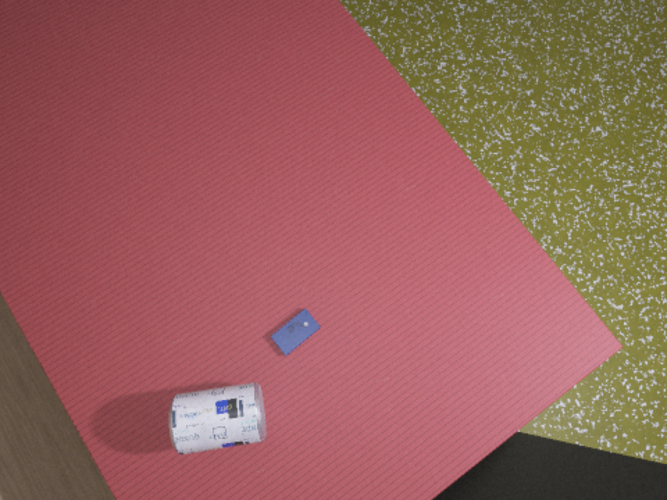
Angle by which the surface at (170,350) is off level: 0 degrees
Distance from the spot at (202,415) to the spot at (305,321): 18.5 centimetres
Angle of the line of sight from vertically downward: 16 degrees
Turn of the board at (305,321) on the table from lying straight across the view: 40 degrees
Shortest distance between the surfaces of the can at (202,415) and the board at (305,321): 5.5 centimetres
